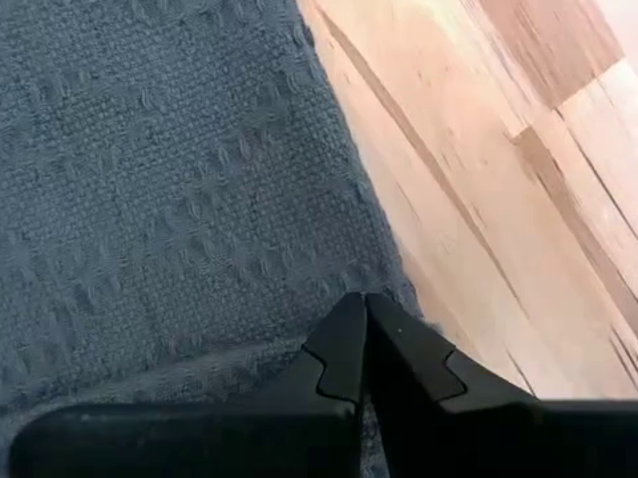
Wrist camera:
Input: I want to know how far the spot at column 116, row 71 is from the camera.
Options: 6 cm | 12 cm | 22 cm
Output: 12 cm
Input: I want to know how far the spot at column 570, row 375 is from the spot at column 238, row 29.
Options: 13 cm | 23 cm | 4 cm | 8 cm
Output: 13 cm
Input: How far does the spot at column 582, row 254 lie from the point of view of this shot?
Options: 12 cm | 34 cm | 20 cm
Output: 12 cm
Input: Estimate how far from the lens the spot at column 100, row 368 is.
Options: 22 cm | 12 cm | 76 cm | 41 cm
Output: 12 cm
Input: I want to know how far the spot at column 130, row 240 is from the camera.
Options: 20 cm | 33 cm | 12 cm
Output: 12 cm
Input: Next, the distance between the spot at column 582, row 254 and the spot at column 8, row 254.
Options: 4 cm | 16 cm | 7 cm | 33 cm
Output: 16 cm
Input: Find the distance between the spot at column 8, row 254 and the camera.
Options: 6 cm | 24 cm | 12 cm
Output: 12 cm
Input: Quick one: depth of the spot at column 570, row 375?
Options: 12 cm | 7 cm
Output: 12 cm
